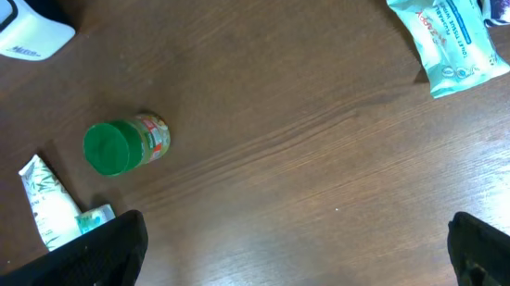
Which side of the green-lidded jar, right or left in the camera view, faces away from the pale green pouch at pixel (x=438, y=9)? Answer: left
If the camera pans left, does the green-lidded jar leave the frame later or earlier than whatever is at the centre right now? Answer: later
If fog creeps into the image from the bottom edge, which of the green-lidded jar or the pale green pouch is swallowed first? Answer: the green-lidded jar
